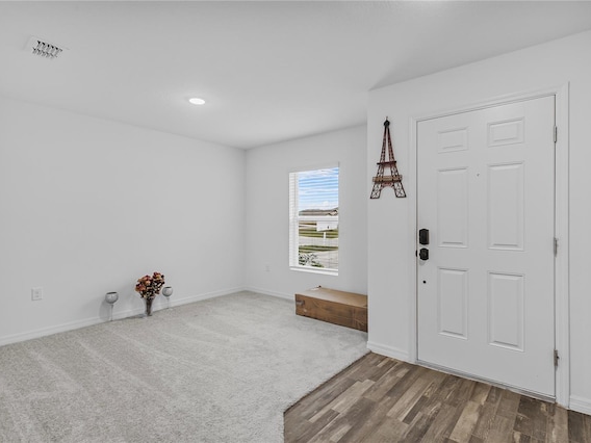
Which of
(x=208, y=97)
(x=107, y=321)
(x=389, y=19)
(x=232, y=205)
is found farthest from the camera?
(x=232, y=205)

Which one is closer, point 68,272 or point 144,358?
point 144,358

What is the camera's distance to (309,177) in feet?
15.8

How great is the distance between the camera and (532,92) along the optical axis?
218cm

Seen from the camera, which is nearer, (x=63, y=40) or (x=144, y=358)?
(x=63, y=40)

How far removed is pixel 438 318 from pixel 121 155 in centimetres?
398

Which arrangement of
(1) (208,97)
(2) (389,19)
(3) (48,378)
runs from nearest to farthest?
(2) (389,19), (3) (48,378), (1) (208,97)

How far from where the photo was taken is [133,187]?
4.19 metres

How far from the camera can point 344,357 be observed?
111 inches

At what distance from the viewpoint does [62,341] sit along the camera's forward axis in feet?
10.7

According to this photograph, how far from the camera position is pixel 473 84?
243cm

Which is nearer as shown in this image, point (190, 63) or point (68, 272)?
point (190, 63)

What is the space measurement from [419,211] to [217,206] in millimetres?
3357

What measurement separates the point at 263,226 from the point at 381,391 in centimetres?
342

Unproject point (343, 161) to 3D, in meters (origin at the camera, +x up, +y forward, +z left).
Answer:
(0.80, 4.33, -0.65)

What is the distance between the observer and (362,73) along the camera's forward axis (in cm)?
266

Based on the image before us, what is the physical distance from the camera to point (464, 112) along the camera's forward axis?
2.48 meters

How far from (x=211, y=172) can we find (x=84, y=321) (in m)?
2.56

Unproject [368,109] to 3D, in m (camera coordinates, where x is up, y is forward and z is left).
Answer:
(1.05, 3.01, -0.69)

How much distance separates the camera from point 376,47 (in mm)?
2263

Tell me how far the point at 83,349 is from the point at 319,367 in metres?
2.20

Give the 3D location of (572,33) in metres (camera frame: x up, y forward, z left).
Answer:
(1.22, 2.04, -1.80)

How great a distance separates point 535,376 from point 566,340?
13.3 inches
